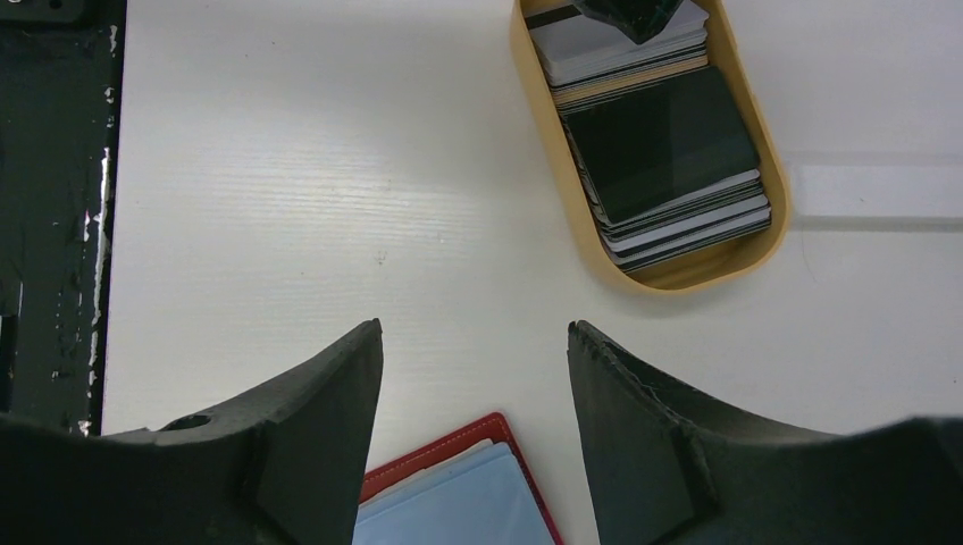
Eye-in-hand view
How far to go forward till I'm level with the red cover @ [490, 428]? 0.8 inches
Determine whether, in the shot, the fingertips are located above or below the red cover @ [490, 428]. above
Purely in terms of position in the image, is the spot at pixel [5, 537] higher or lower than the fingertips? lower
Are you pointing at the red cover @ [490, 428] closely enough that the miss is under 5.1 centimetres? no
